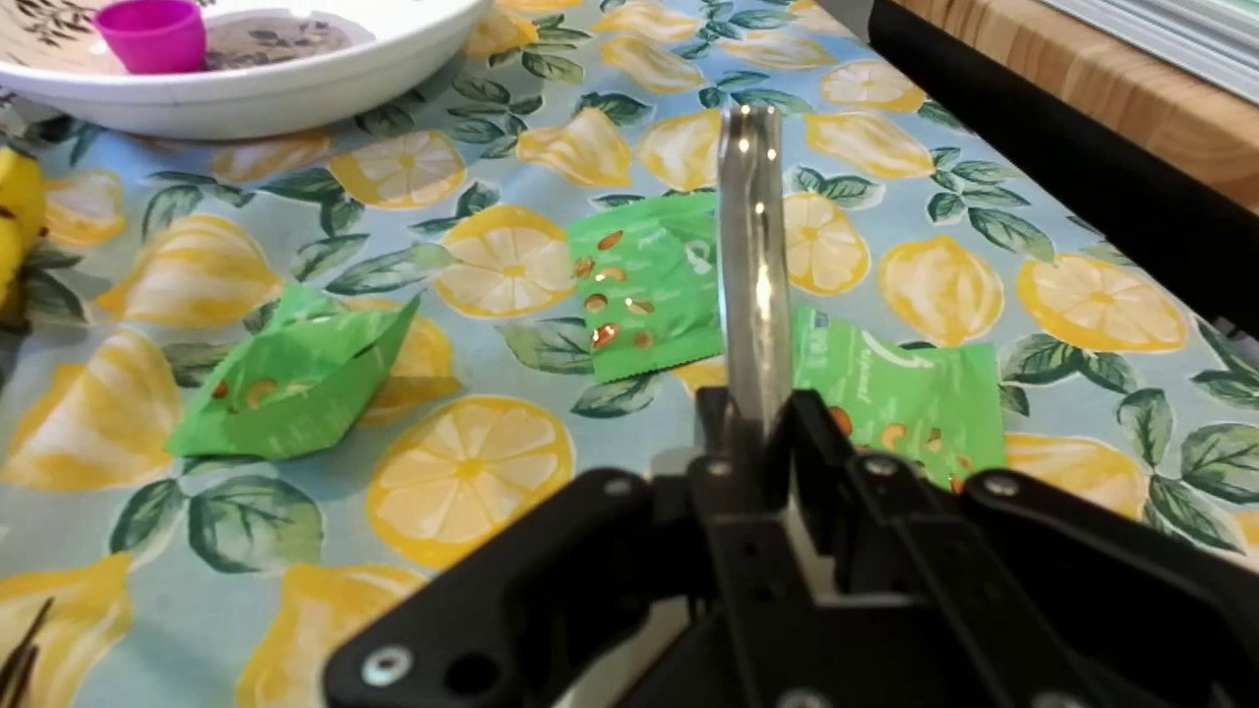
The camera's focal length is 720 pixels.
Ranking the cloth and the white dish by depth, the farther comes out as the white dish.
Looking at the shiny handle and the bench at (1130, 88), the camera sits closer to the shiny handle.
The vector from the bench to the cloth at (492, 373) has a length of 390 mm.
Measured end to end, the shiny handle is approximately 77 mm.
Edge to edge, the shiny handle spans 16 mm.
